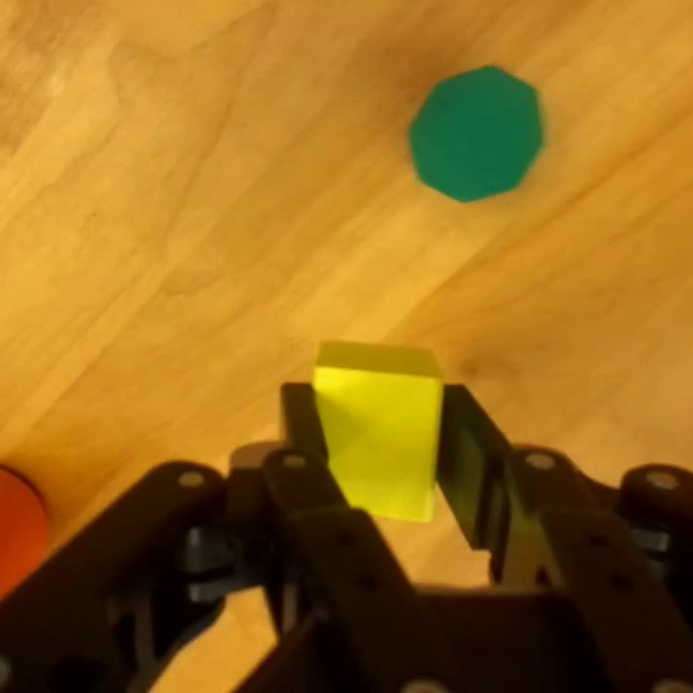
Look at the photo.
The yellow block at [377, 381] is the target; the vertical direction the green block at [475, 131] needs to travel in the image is down.
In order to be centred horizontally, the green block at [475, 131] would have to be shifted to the left.
